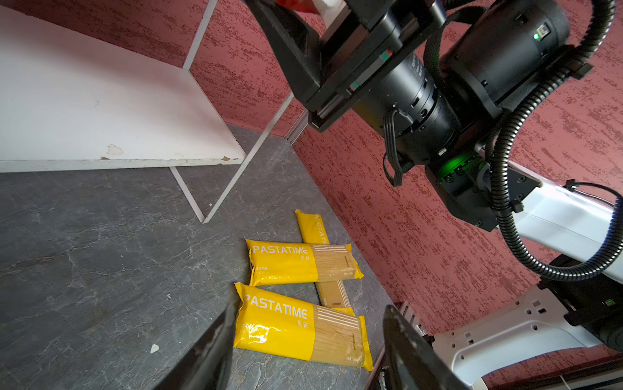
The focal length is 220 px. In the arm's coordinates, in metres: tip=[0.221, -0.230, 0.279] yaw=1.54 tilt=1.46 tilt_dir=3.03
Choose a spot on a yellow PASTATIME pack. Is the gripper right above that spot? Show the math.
Yellow PASTATIME pack: at (332, 291)
Where the gripper would land: below the picture
Gap right in the picture ≈ 0.267 m
Gap up in the picture ≈ 0.242 m
Picture right, in the arm's axes = (cos(yaw), sin(yaw)) = (cos(1.54), sin(1.54)) = (0.031, 1.000)
Picture up, in the arm's axes = (-sin(yaw), cos(yaw)) = (-1.000, 0.031)
Move = gap right · picture right + gap up · picture up = 0.267 · (0.031, 1.000) + 0.242 · (-1.000, 0.031) = (-0.234, 0.275) m
New position = tip + move = (0.221, -0.230) + (-0.234, 0.275) = (-0.013, 0.045) m
Length of the move = √((-0.234)² + 0.275²) = 0.361 m
Lined up (within 0.02 m)? 0.361 ≥ 0.02, so no
